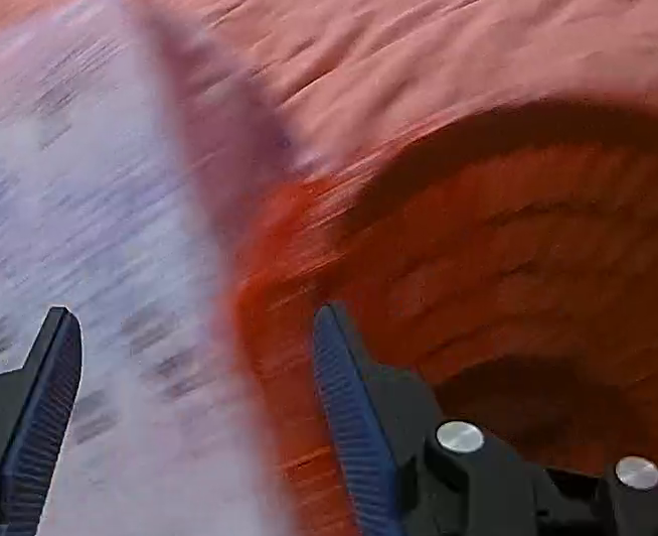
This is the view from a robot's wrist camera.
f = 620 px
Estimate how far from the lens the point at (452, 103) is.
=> Its depth is about 68 cm.
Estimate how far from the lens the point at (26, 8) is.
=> Its depth is about 109 cm.
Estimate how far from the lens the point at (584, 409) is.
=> Its depth is about 43 cm.
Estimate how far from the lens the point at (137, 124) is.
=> Its depth is about 32 cm.
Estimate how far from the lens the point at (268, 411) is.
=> Its depth is about 21 cm.
